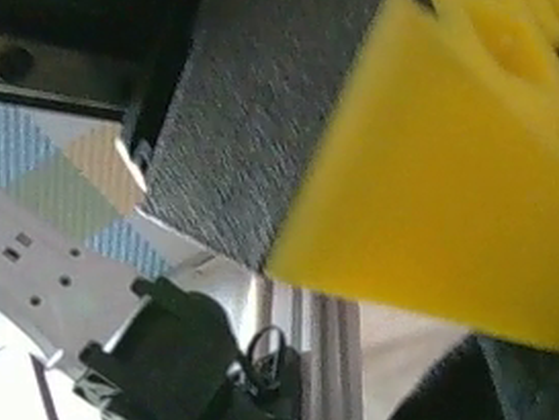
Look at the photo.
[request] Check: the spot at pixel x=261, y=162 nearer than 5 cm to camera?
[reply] no
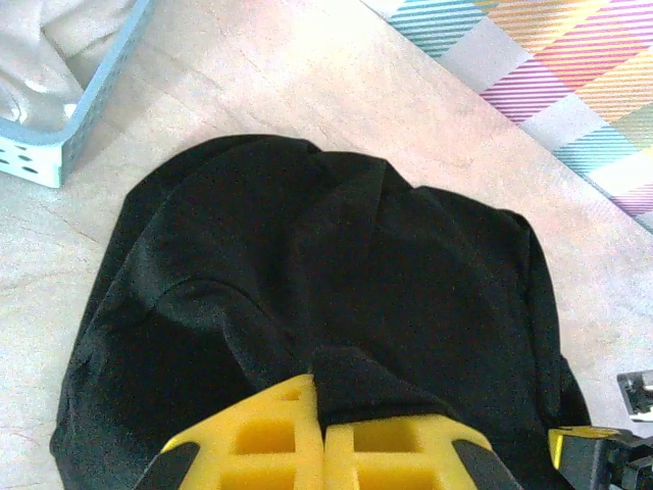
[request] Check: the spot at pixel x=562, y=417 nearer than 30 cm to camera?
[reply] no
